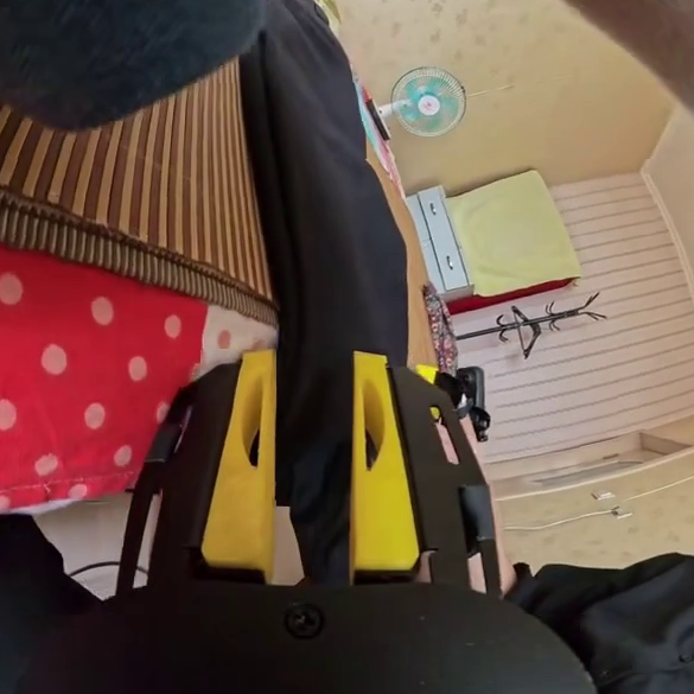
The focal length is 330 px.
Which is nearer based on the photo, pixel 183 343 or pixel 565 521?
pixel 183 343

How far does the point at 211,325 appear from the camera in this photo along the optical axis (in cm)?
15.5

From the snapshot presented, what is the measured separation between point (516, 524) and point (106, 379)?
1.98 metres

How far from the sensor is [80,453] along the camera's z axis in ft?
0.32

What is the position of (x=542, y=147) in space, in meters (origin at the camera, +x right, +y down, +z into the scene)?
(1.616, -1.617, 2.216)

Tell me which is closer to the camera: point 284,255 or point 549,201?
point 284,255

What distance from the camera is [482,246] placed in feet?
8.61

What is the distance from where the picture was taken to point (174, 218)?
0.14 meters

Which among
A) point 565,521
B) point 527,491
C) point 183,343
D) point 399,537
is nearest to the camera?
point 399,537

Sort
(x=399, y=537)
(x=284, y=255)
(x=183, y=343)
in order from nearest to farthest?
(x=399, y=537) → (x=183, y=343) → (x=284, y=255)

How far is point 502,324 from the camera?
9.009 feet

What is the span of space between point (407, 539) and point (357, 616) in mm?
23

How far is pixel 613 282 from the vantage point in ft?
8.27

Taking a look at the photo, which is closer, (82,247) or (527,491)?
(82,247)

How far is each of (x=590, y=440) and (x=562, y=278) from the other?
4.910 ft

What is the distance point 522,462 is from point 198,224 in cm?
336.4

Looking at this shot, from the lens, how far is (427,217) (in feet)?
8.61

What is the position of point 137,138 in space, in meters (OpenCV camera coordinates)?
(-0.094, -0.098, 0.118)

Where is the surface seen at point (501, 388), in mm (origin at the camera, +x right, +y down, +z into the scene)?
(1425, 369, 2912)

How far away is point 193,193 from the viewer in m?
0.15

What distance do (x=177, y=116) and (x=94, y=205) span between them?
0.09 m

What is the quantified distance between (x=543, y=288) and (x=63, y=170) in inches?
125.19

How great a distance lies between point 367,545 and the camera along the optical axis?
0.205 feet
